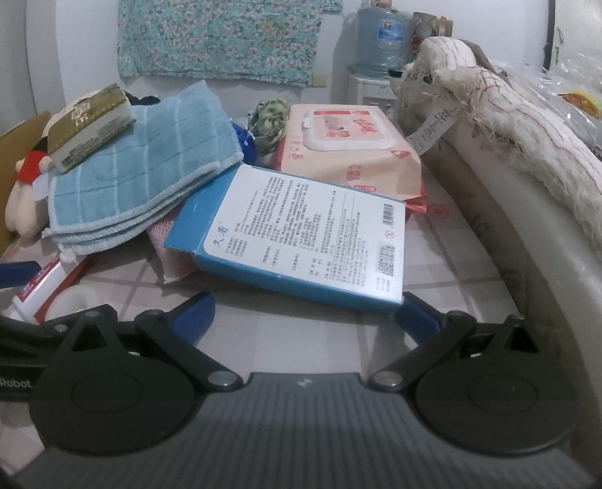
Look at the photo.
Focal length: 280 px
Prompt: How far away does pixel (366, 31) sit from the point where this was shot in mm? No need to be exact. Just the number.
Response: 1182

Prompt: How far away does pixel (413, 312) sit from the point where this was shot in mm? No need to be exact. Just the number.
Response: 106

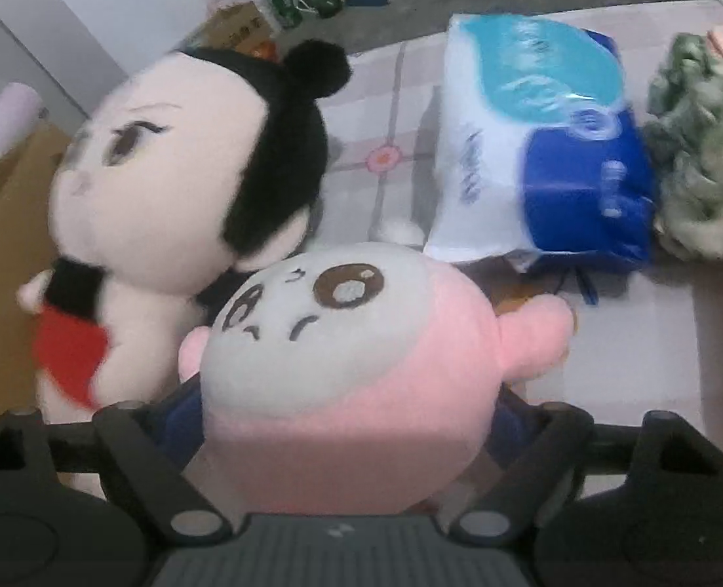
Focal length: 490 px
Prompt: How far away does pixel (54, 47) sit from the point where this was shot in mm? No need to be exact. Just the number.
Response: 1089

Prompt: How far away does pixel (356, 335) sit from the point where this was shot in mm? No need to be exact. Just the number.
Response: 102

